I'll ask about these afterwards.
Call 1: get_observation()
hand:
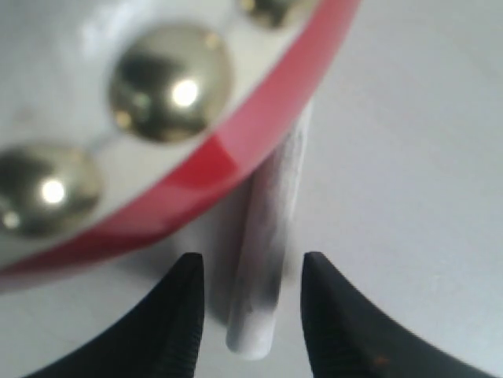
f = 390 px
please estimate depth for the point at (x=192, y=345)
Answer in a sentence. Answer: I'd say 0.100 m.
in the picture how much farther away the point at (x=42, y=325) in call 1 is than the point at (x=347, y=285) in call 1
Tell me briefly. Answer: Close to 0.033 m.
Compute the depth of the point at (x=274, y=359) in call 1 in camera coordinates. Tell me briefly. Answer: 0.134 m, roughly.
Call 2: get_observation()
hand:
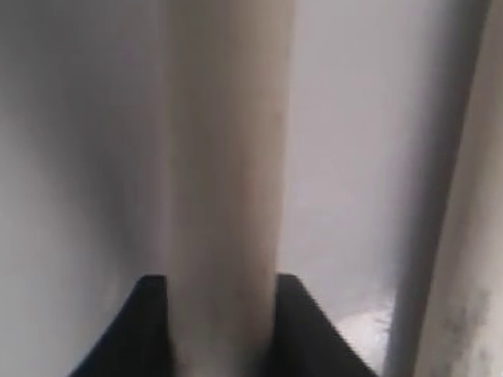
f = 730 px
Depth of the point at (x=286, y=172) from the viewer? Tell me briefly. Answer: 0.119 m.
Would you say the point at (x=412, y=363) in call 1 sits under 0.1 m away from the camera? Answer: yes
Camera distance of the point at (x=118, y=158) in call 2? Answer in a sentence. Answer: It's roughly 0.115 m from the lens.
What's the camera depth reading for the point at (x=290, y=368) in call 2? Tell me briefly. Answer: Roughly 0.092 m.
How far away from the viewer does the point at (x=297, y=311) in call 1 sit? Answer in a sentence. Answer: The depth is 0.134 m.
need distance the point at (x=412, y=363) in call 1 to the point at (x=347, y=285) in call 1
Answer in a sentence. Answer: The distance is about 0.031 m.
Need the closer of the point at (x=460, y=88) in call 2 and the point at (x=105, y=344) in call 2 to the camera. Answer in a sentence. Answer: The point at (x=105, y=344) in call 2 is closer to the camera.
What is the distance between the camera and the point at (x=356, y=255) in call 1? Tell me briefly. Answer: Around 0.134 m.
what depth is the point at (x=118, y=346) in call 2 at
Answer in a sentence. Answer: It's 0.092 m away.
